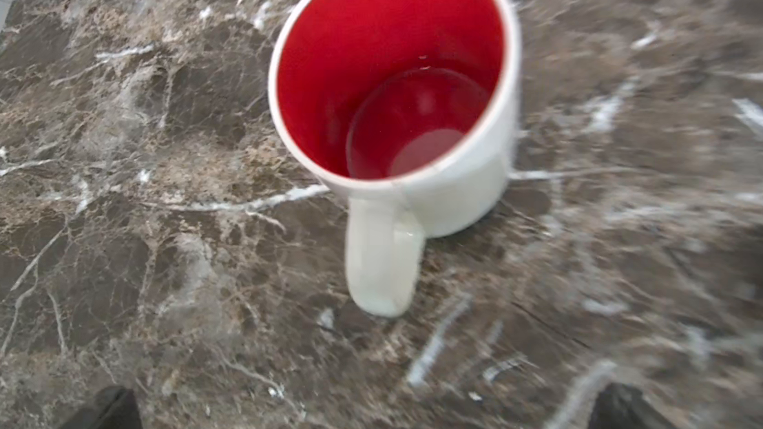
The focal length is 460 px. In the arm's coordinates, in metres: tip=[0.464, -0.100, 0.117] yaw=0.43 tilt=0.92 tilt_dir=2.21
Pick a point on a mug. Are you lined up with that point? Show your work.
Mug: pixel (393, 75)
Spot straight below the gripper: (434, 392)
Error right in the image: about -0.008 m
Error up in the image: about 0.127 m
Image right, in the arm's axes = (cos(yaw), sin(yaw)) = (cos(0.43), sin(0.43)) = (0.909, 0.417)
Image up, in the arm's axes = (-sin(yaw), cos(yaw)) = (-0.417, 0.909)
Move = error right * image right + error up * image up = -0.008 * (0.909, 0.417) + 0.127 * (-0.417, 0.909) = (-0.060, 0.112) m
Target = tip + move = (0.464, -0.100) + (-0.060, 0.112) = (0.404, 0.012) m
Distance to move = sqrt((-0.060)^2 + 0.112^2) = 0.127 m
Lined up (within 0.02 m)? 0.127 >= 0.02, so no
